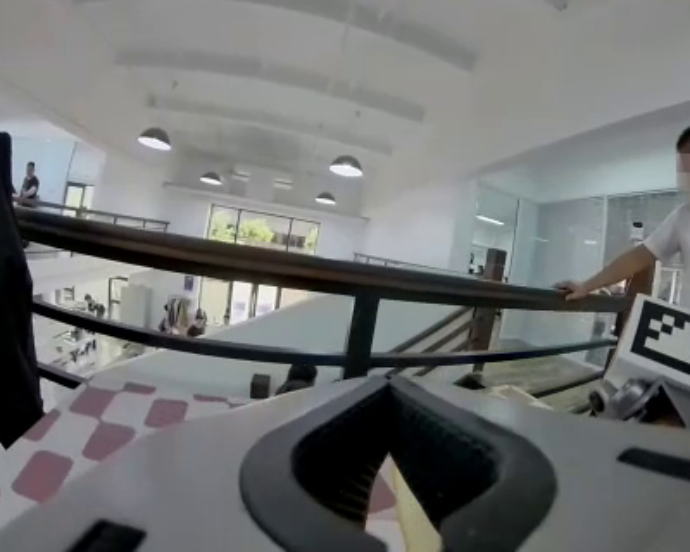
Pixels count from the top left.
closer to camera: pixel (583,90) or pixel (428,161)? pixel (583,90)
How far back from the lens is pixel (409,318)? Report lengths in feet. 7.1 ft
Could you estimate how far pixel (435,33) is from the camera? Report lengths in feet. 7.2 ft
Okay, pixel (347,114) versus pixel (233,138): which one's closer to the camera? pixel (347,114)
how far between pixel (409,318) and pixel (233,138)
Report lengths in feet. 18.5 ft
What depth does the camera see pixel (590,223) at? Report lengths in feet. 9.0 ft
